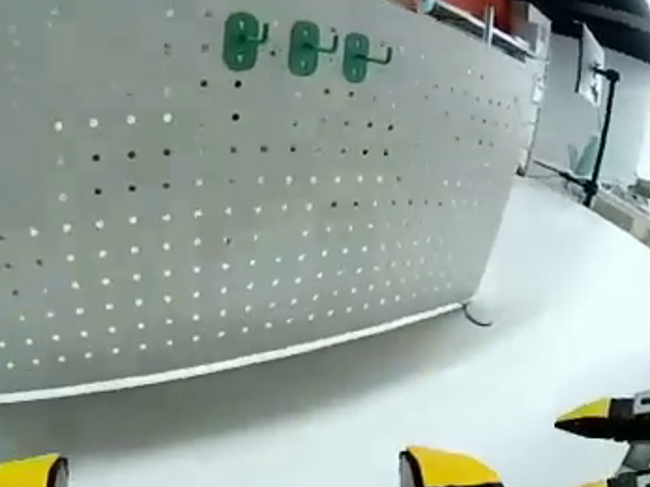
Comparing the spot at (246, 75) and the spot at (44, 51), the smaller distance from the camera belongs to the spot at (44, 51).
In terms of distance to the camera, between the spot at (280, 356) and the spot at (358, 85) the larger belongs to the spot at (280, 356).
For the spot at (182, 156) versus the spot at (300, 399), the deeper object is the spot at (300, 399).
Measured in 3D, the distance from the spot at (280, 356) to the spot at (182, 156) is 25 centimetres.
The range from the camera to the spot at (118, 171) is 25 centimetres.
